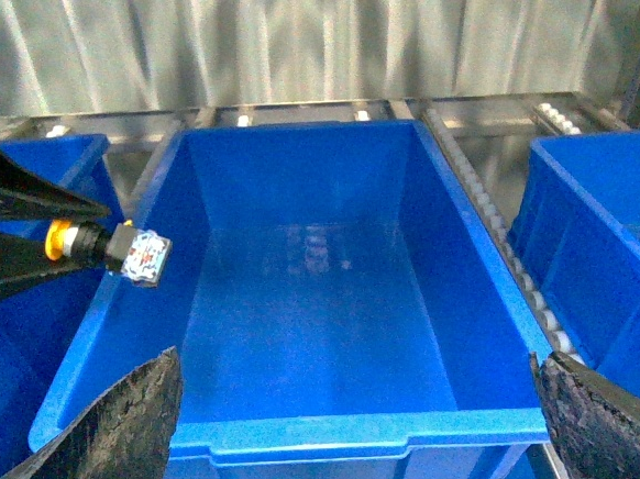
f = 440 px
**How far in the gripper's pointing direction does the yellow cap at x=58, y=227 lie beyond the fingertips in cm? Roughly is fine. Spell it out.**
Sixteen centimetres

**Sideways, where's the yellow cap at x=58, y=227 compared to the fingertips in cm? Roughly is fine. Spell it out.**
Left by sixteen centimetres

